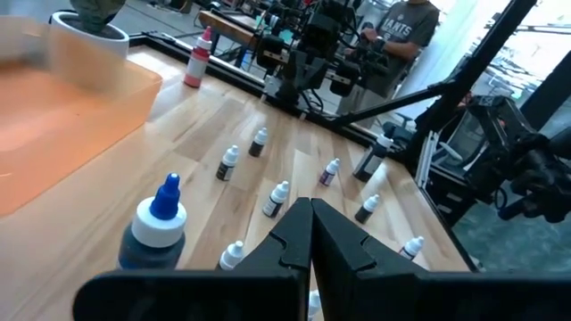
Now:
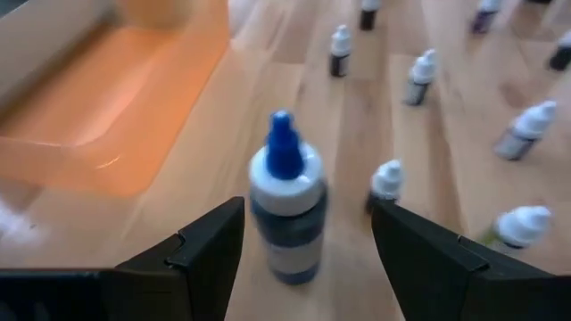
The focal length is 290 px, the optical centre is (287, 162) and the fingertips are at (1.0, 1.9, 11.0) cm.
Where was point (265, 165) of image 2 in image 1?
[150, 205]
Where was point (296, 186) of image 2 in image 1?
[166, 225]
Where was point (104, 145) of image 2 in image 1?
[8, 159]
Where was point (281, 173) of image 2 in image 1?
[159, 213]
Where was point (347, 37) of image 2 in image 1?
[236, 154]
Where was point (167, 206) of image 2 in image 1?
[28, 233]
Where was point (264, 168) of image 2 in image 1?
[149, 207]
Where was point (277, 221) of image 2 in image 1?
[139, 249]
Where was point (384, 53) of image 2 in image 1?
[260, 175]
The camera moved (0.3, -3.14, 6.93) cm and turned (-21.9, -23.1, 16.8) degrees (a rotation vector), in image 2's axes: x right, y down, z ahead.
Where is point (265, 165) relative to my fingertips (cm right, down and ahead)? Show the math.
Match in image 1: (150, 205)
Lens distortion: small
Without the rotation = (150, 205) rotated by (21.9, 23.1, -16.8) degrees = (276, 112)
Shift in y = 112 - 165 = -53 px
Pixels from centre = 112 - 162 = -50 px
Depth = (focal length · move down - pixels from centre · move ahead) / shift = (290 · (-3.14) - (-50) · 6.93) / (-53) = (-910.6 - (-346.5)) / (-53) = -564.1 / (-53) = 10.6 cm
Right of the camera = (x - centre x) · depth / focal length = (265 - 287) · 10.6 / 290 = -0.8 cm
Down from the camera = (y - centre y) · depth / focal length = (165 - 162) · 10.6 / 290 = 0.1 cm
Offset = (right, down, depth) - fingertips = (-0.8, 0.1, 10.6) - (1.0, 1.9, 11.0) = (-1.8, -1.8, -0.4) cm
Would closing now pinch that exact spot? no
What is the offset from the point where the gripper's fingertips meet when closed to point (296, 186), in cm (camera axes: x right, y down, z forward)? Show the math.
Match in image 1: (166, 225)
Lens distortion: small
Without the rotation = (166, 225) rotated by (21.9, 23.1, -16.8) degrees = (295, 125)
Shift in y = 125 - 186 = -61 px
Pixels from centre = 125 - 162 = -37 px
Depth = (focal length · move down - pixels from centre · move ahead) / shift = (290 · (-3.14) - (-37) · 6.93) / (-61) = (-910.6 - (-256.41)) / (-61) = -654.19 / (-61) = 10.7 cm
Right of the camera = (x - centre x) · depth / focal length = (296 - 287) · 10.7 / 290 = 0.3 cm
Down from the camera = (y - centre y) · depth / focal length = (186 - 162) · 10.7 / 290 = 0.9 cm
Offset = (right, down, depth) - fingertips = (0.3, 0.9, 10.7) - (1.0, 1.9, 11.0) = (-0.7, -1.0, -0.3) cm
Would closing now pinch that exact spot? maybe
